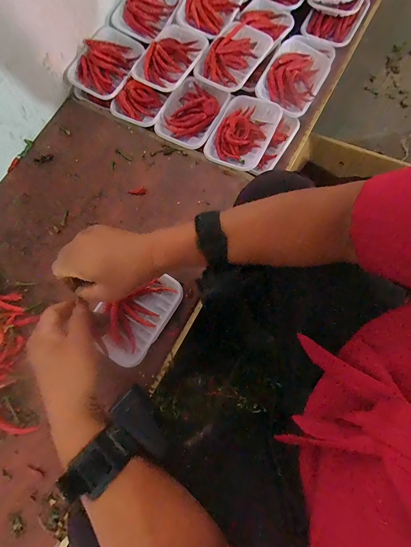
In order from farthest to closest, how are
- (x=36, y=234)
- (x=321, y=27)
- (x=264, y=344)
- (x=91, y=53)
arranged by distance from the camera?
1. (x=321, y=27)
2. (x=91, y=53)
3. (x=36, y=234)
4. (x=264, y=344)

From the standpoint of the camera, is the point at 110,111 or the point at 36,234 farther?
the point at 110,111

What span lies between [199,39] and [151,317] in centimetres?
48.8

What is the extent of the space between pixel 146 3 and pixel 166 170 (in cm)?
33.0

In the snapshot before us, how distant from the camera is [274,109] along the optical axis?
1.482ft

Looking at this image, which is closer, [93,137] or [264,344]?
[264,344]

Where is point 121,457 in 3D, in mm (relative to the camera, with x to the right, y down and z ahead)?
(-78, 172, 251)

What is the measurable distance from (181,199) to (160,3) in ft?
1.282

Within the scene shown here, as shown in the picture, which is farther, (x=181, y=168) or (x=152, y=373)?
(x=181, y=168)

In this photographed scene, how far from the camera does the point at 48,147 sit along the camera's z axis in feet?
1.543

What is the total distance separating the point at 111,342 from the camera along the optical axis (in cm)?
36.8

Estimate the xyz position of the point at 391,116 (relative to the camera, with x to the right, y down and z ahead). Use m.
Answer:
(0.580, -0.489, 0.843)

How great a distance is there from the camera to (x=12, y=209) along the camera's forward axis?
0.441 meters

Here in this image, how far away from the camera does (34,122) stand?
467 millimetres

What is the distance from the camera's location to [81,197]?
443mm

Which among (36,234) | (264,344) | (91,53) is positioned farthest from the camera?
(91,53)

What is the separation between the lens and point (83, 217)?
0.433 m

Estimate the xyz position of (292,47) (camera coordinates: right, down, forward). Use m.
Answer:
(0.160, -0.415, 0.495)

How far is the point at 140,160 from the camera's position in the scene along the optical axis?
457 mm

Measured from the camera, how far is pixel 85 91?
0.476 metres

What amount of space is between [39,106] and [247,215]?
435mm

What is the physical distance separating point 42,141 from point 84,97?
4.28 inches

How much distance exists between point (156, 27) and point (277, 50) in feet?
0.752
